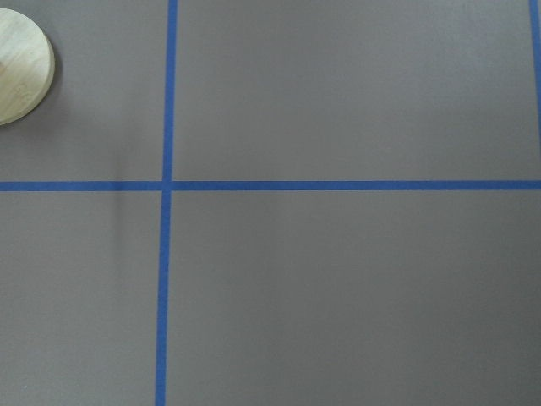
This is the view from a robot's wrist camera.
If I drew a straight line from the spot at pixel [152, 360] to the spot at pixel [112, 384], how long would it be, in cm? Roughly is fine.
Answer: 5 centimetres.
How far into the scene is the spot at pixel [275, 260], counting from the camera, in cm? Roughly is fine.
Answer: 40 centimetres.
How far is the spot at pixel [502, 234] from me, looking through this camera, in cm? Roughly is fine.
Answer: 41 centimetres.
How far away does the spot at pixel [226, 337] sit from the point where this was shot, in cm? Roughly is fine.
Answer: 39 centimetres.
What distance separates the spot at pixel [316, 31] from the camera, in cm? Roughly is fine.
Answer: 43 centimetres.
